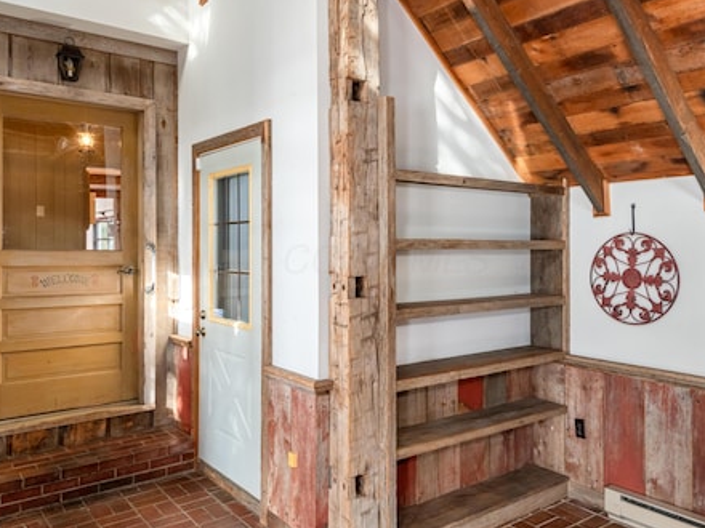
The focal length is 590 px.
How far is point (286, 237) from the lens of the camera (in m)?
3.05

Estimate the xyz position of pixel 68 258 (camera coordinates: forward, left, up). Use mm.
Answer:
(4056, 1878, 39)

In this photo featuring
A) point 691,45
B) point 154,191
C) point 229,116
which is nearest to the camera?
point 691,45

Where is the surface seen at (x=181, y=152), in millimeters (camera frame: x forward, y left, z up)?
(4260, 1197, 786)

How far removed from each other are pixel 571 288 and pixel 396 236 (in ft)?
4.07

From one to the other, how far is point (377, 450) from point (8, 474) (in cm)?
219

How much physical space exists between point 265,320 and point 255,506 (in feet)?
3.46

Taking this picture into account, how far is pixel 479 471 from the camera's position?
3473 mm

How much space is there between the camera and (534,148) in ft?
11.3

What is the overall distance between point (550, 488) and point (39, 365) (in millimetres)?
3300

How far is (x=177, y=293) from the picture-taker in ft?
14.2

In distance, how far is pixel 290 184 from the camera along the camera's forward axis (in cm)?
300

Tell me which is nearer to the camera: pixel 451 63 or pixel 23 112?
pixel 451 63

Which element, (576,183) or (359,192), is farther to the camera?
(576,183)

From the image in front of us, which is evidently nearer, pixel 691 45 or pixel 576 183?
pixel 691 45

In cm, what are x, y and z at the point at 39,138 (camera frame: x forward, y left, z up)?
(399, 203, 82)

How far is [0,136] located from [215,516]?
2668 mm

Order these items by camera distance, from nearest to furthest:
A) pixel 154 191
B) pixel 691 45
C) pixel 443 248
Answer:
1. pixel 691 45
2. pixel 443 248
3. pixel 154 191

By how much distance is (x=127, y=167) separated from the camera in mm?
4283

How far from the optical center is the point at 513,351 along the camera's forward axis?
3.60 metres

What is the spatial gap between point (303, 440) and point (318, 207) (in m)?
1.13

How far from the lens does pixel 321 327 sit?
2.82 meters

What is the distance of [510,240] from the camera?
10.9 feet
